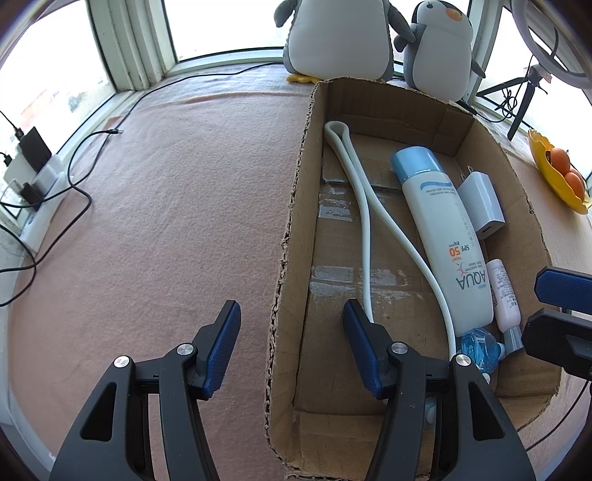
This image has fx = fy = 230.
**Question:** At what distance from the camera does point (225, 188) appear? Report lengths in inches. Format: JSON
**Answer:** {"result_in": 7}

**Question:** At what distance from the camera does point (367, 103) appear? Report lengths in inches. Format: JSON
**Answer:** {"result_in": 7}

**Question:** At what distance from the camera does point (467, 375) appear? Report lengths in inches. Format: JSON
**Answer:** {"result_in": 2}

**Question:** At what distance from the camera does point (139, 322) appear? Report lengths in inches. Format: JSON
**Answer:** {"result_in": 5}

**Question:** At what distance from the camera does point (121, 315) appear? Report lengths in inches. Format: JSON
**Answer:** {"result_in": 5}

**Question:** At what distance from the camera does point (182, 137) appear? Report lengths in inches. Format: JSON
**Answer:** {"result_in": 9}

